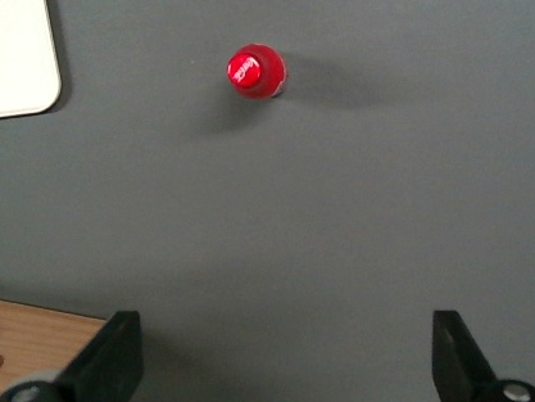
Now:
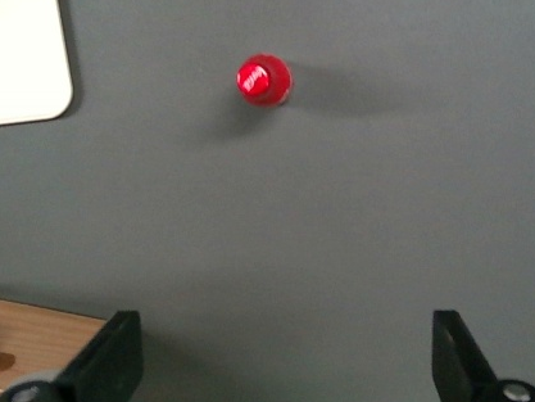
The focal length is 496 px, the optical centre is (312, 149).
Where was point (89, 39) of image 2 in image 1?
[76, 30]
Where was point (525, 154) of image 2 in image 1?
[527, 147]
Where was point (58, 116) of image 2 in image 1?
[45, 110]
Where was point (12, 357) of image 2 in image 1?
[0, 358]
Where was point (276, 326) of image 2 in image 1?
[272, 325]
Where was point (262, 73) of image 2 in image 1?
[254, 64]
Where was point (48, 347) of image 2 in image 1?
[37, 347]
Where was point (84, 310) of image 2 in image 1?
[76, 309]
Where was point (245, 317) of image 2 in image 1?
[240, 316]
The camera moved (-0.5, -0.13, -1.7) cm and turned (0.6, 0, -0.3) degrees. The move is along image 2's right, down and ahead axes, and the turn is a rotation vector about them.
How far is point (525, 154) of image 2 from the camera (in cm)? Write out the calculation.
Same point in image 1: (527, 147)
Lens distortion: small
With the camera's turn undone = (527, 147) rotated by (-0.6, 0, 0.3) degrees = (527, 153)
Disparity in x = 527 - 525 = 2 px, too small to triangulate
Depth by eye ≈ 58.7 cm
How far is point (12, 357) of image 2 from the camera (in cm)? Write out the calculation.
Same point in image 1: (0, 358)
Lens distortion: small
With the camera's turn undone = (0, 358) rotated by (-0.6, 0, 0.3) degrees = (-3, 362)
Disparity in x = -3 - 12 = -15 px
Pixels from centre = -3 - 312 = -315 px
Depth = (focal length · move right - pixels from centre · move ahead) / disparity = (496 · (-0.5) - (-315) · (-1.7)) / (-15) = (-248 - 535.5) / (-15) = -783.5 / (-15) = 52.2 cm
